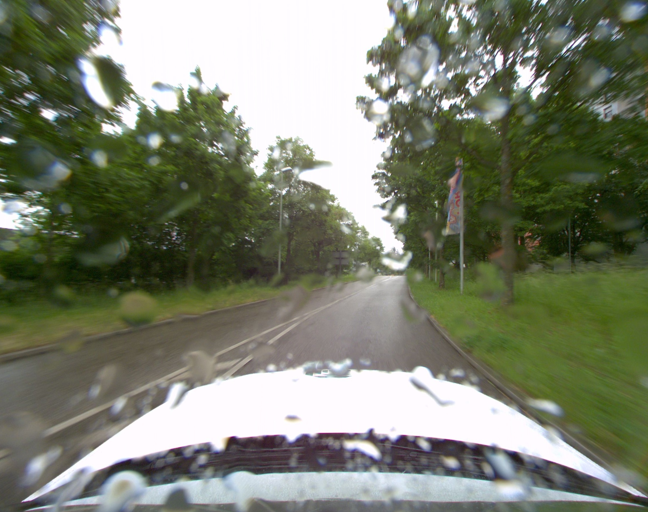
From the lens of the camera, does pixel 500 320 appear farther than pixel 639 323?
Yes

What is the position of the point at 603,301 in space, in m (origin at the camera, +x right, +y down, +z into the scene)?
(5.87, 0.96, 5.78)

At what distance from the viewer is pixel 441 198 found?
16939 millimetres

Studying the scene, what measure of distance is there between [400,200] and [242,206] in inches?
345

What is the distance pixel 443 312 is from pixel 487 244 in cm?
1698

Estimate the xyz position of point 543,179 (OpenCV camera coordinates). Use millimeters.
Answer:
(6585, -2259, 8345)

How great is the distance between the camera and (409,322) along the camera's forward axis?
7.56 metres

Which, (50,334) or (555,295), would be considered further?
(555,295)

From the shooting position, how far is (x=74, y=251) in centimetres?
1532

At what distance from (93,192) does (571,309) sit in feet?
45.1

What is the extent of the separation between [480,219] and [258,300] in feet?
40.0

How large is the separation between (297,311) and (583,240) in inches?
1301

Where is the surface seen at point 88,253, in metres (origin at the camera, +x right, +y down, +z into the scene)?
(-14.42, -0.13, 16.97)

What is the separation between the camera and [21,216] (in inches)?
509

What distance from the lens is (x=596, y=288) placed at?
22.0 ft

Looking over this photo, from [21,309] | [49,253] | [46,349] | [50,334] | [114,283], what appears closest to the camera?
[46,349]

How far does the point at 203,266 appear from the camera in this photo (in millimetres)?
27625

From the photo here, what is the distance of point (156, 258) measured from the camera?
69.2ft

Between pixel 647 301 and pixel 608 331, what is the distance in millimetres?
1871

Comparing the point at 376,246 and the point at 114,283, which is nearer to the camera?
the point at 114,283

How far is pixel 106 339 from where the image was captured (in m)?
6.26

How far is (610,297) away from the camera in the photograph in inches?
213

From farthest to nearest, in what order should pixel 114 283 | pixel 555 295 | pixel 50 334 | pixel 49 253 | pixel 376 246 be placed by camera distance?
pixel 376 246 > pixel 114 283 > pixel 49 253 > pixel 555 295 > pixel 50 334
